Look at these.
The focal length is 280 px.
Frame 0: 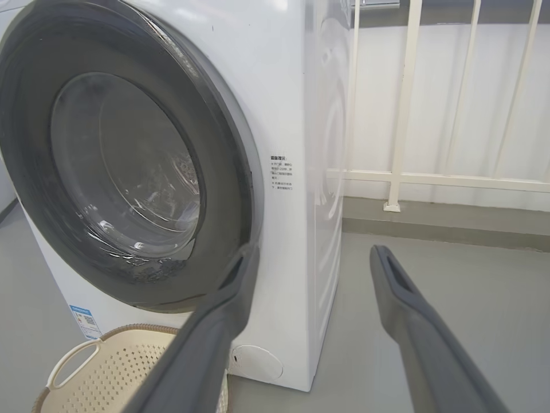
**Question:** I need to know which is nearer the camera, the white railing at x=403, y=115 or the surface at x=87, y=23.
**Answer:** surface at x=87, y=23

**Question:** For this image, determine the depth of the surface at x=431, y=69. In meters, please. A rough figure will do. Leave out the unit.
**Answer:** 1.00

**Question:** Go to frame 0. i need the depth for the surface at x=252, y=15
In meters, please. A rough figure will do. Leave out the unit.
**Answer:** 0.32

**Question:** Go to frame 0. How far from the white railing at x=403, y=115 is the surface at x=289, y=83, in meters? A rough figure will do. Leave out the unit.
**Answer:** 0.85

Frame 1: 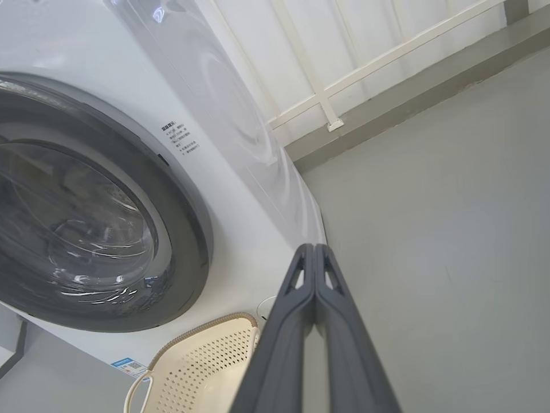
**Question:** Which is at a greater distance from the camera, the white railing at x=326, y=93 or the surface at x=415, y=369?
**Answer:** white railing at x=326, y=93

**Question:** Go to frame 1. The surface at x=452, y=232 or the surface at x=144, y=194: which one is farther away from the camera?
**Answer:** surface at x=452, y=232

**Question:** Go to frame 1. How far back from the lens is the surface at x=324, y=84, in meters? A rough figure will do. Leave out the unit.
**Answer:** 1.17

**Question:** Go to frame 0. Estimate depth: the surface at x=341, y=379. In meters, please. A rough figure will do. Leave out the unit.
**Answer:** 0.59

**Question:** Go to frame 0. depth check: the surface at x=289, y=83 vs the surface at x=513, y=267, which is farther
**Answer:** surface at x=513, y=267

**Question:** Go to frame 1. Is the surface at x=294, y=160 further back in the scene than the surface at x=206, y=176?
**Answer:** Yep.

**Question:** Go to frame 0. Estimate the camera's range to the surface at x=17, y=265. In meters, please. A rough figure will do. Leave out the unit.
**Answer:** 1.16

